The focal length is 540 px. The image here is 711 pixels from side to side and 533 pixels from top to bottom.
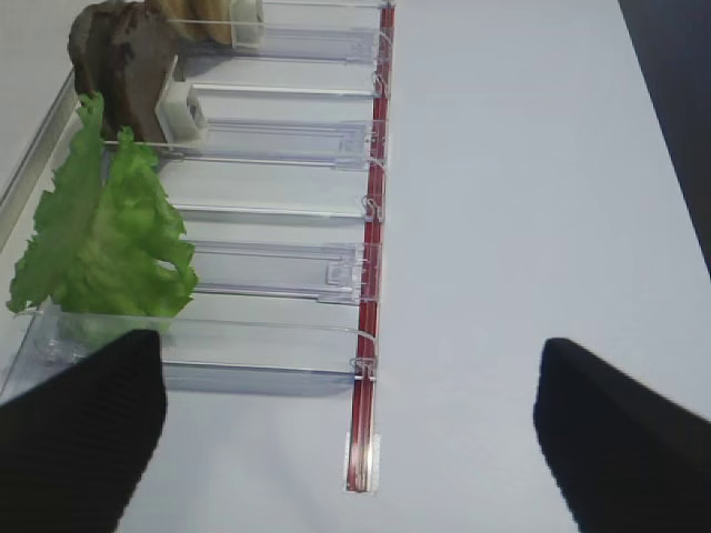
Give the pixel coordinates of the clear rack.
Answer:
[279, 273]

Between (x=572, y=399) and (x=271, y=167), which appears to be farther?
(x=271, y=167)

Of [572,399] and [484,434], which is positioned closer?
[572,399]

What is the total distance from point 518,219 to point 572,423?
255mm

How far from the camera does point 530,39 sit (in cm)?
44.4

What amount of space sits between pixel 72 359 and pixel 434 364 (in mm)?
195

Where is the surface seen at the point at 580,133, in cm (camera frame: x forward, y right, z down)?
(38.7, 15.7, -8.2)

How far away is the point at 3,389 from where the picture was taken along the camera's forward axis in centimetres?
28.8

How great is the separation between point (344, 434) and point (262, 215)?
5.82 inches

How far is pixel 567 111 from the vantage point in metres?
0.399

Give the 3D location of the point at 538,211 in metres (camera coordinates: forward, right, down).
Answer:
(0.350, 0.115, -0.025)

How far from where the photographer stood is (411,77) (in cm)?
42.1

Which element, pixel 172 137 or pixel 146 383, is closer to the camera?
pixel 146 383

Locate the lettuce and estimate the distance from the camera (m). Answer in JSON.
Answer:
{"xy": [104, 239], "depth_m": 0.268}

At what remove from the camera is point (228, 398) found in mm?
285

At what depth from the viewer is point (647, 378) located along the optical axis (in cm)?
28.9

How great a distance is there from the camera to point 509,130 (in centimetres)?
38.9

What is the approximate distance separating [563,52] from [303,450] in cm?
36.0

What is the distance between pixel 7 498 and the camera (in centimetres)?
6.9

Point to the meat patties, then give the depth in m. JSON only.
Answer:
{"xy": [123, 56], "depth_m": 0.303}
